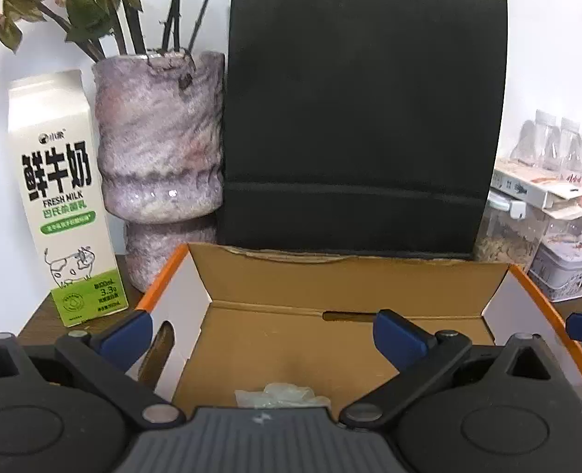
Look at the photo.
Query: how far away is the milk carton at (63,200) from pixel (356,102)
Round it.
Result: About 0.26 m.
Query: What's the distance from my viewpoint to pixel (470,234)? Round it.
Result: That's 0.32 m.
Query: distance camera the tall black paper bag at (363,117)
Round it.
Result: Its depth is about 0.27 m.
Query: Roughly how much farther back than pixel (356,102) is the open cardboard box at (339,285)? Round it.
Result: Around 0.05 m, I think.
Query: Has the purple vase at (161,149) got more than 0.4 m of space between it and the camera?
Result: no
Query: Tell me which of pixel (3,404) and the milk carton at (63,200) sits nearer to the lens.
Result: That would be pixel (3,404).
